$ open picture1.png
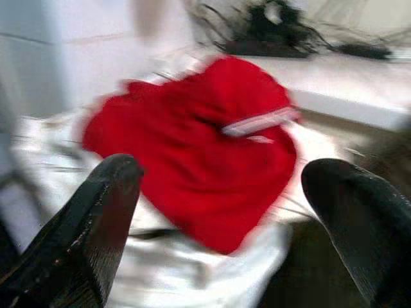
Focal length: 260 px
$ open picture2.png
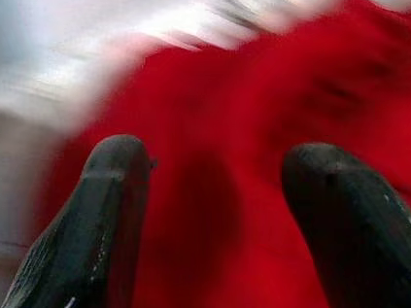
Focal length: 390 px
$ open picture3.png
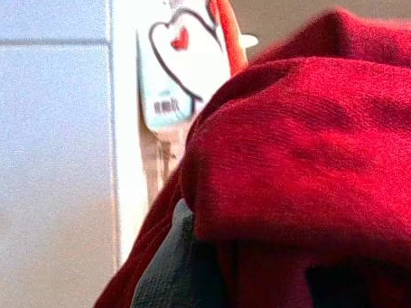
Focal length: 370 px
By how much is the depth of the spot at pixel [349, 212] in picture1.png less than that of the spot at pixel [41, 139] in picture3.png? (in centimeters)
21.3 centimeters
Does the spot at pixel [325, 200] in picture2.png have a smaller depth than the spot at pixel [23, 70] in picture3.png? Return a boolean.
true
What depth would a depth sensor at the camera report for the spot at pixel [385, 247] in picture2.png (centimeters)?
about 6.3 centimeters
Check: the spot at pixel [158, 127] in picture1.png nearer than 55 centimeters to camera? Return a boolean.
true
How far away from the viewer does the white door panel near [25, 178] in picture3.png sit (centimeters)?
about 28.6 centimeters
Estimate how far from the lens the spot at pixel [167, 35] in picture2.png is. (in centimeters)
about 25.4 centimeters
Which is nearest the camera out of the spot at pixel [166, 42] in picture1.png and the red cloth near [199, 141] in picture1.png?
the red cloth near [199, 141] in picture1.png
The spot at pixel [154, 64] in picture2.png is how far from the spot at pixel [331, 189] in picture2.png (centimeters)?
about 14.6 centimeters
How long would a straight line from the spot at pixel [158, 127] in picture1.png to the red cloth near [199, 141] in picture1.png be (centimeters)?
about 4.8 centimeters
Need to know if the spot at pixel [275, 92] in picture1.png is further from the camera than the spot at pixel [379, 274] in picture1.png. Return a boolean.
true
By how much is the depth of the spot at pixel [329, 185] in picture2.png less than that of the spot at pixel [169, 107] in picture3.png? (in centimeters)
25.5 centimeters
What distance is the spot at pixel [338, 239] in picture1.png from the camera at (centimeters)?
about 8.3 centimeters
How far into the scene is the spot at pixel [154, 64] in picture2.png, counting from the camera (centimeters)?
about 20.3 centimeters
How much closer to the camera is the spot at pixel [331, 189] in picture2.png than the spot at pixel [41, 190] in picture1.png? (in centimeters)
19.7 centimeters
